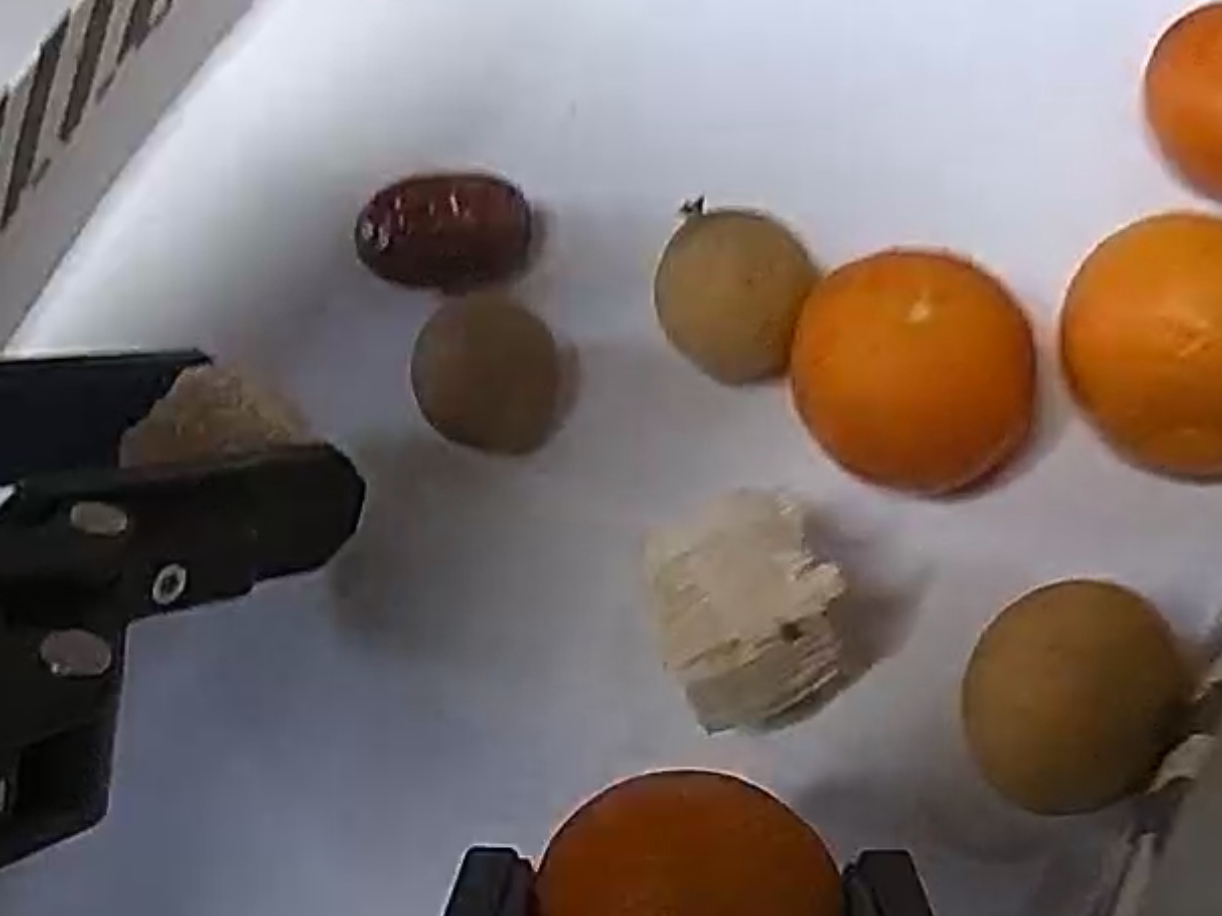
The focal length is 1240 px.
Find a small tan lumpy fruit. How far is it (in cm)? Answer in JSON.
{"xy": [1076, 685], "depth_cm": 13.3}
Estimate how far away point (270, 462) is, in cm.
15.5
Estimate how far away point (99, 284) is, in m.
0.22
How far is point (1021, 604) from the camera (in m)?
0.14
